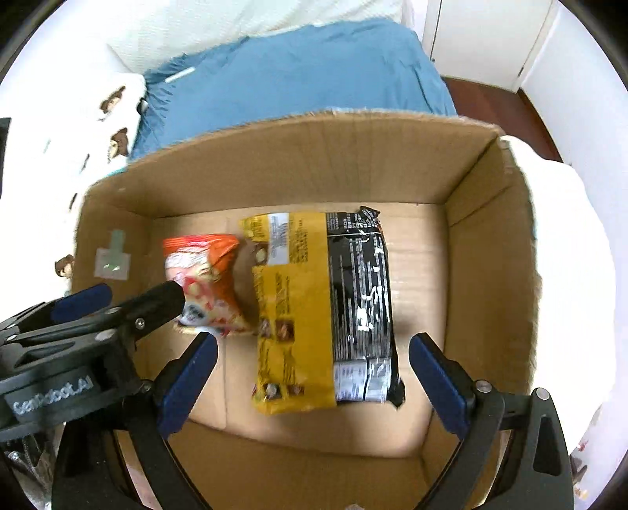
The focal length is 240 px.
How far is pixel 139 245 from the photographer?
0.225 metres

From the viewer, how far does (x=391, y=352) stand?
0.135 metres

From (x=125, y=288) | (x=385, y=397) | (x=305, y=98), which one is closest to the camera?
(x=385, y=397)

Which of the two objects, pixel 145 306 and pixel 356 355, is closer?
pixel 145 306

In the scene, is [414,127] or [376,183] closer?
[414,127]

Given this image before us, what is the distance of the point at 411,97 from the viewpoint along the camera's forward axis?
557 mm

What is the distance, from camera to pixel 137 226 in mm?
220

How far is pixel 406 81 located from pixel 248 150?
30.66 inches

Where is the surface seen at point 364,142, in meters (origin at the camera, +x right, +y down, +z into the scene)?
(0.025, -0.059, 0.105)

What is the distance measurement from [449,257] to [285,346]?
135 millimetres

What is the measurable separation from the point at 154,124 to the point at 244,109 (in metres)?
0.479

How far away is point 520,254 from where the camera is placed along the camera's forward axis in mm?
86

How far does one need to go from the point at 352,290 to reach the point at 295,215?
0.195 ft

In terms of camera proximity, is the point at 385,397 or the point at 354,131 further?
the point at 385,397

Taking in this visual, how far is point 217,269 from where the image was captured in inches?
6.71

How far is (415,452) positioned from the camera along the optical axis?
161 millimetres

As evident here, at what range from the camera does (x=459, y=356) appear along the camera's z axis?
0.466ft

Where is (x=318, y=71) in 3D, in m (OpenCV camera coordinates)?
(0.022, -0.682, 0.646)

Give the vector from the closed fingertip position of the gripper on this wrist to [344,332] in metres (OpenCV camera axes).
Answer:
(0.018, 0.003, 0.011)

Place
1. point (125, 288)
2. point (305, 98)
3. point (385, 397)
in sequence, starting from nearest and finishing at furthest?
1. point (385, 397)
2. point (125, 288)
3. point (305, 98)

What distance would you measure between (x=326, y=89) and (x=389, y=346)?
788 mm

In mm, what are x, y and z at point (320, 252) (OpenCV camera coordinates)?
(5, -8, 148)

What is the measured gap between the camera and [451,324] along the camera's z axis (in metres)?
0.158

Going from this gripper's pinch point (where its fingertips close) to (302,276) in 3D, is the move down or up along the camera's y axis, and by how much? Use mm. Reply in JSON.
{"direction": "up", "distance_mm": 30}

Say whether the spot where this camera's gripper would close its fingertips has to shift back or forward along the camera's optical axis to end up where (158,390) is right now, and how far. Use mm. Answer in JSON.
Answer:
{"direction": "back", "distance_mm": 70}

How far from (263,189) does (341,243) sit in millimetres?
68

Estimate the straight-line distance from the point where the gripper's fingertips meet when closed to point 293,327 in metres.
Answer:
0.022
